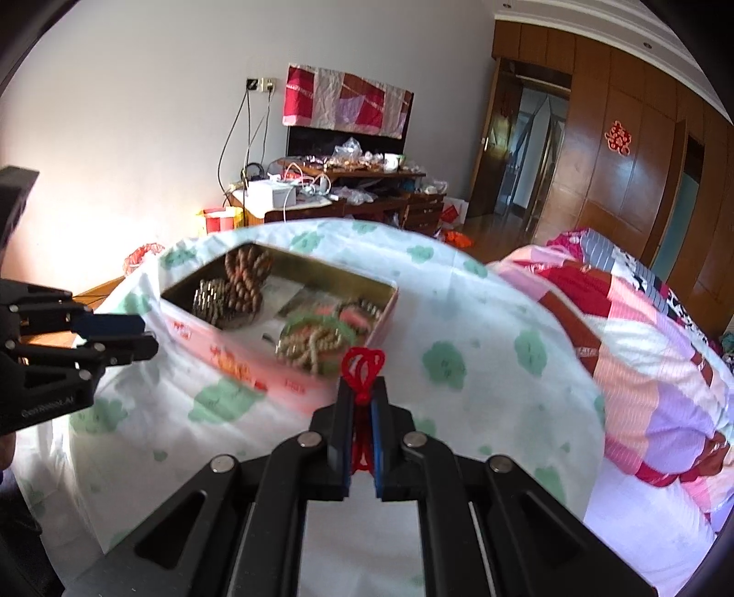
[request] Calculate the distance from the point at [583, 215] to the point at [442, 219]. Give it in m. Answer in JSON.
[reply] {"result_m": 1.503}
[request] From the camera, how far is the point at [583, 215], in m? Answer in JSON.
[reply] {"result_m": 1.979}
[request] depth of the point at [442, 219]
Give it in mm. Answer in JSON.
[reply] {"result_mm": 2419}
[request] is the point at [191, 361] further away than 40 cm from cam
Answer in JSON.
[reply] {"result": false}
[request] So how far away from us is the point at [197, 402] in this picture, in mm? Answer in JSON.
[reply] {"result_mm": 190}
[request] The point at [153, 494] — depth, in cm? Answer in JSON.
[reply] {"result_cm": 11.7}
